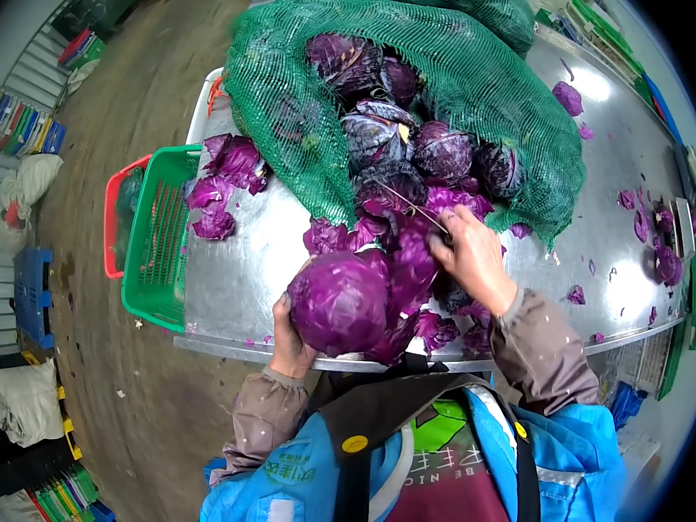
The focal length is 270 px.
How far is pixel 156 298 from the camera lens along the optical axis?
81.6 centimetres

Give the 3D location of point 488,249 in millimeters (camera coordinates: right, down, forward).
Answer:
(156, -13, 266)

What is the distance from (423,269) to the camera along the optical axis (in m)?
0.34

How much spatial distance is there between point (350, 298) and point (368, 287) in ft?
0.08

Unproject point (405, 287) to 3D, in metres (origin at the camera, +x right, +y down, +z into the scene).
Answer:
(0.080, 0.036, 0.363)

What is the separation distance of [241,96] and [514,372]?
0.51m

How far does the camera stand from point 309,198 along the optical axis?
42.4cm

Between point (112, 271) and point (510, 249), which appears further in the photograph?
point (112, 271)

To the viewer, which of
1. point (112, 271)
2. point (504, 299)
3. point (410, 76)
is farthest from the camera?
point (112, 271)

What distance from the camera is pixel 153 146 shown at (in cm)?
126.8

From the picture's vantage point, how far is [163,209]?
2.750 feet

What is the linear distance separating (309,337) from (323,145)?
0.896ft

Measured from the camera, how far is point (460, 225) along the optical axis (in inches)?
10.75

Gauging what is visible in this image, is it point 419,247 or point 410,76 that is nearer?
point 419,247

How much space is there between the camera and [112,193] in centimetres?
95.8

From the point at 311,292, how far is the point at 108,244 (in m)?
1.43

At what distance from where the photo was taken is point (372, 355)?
1.342 ft

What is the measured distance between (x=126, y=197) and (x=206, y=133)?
3.002 feet

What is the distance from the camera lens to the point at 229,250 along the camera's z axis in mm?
466

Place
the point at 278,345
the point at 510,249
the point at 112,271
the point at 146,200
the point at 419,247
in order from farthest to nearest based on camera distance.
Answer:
the point at 112,271, the point at 146,200, the point at 510,249, the point at 419,247, the point at 278,345

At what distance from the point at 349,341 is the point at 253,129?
0.32m

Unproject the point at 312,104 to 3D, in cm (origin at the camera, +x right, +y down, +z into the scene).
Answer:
(-4.7, -23.3, 34.5)

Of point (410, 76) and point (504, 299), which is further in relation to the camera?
point (410, 76)
